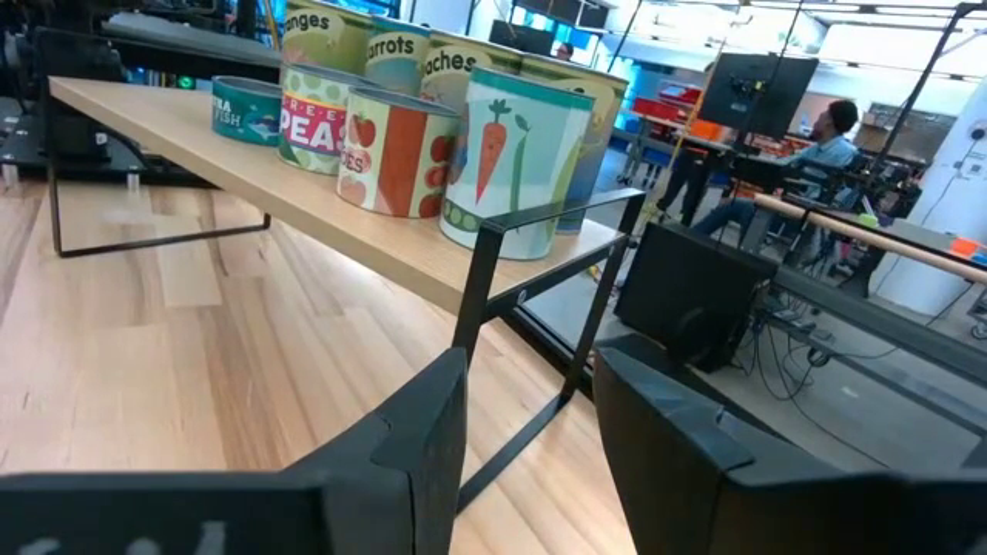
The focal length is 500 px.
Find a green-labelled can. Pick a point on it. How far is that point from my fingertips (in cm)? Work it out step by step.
Where the fingertips would meet: at (535, 367), depth ≈ 10.9 cm
Green-labelled can: at (327, 30), depth ≈ 33.9 cm
Ahead = object depth - fingertip depth = 33.9 - 10.9 = 23.0 cm
Right of the fingertips ≈ -12.0 cm
Down from the fingertips ≈ -19.2 cm
Straight-line distance = √(ahead² + right² + down²) = √(23.0² + (-12.0)² + (-19.2)²) = 32.3 cm
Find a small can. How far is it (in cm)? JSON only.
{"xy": [398, 43], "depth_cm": 32.9}
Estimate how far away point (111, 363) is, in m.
0.319
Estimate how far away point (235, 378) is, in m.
0.336
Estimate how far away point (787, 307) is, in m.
2.917
